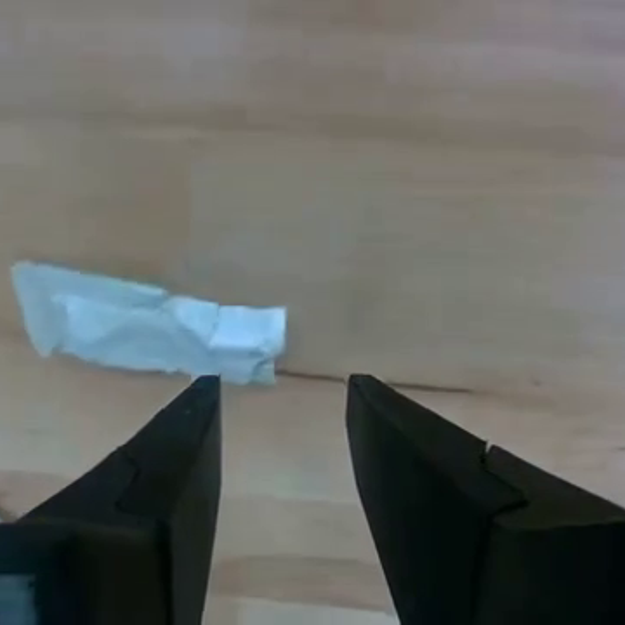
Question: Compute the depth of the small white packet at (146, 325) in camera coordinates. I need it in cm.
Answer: Its depth is about 12.0cm.

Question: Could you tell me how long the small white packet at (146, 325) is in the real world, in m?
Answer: It measures roughly 0.058m.

